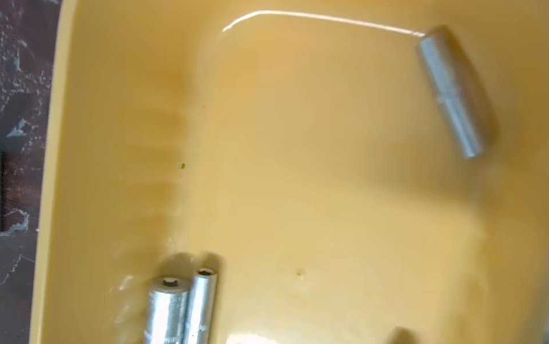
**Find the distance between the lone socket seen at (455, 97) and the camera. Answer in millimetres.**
144mm.

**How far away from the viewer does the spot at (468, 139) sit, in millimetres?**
142mm.

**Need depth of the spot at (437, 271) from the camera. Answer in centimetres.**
15.5cm.

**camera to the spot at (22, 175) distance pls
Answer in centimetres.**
25.1cm.

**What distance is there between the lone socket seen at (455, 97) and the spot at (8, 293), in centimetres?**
28.0cm.

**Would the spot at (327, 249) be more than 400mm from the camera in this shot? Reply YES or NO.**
NO.

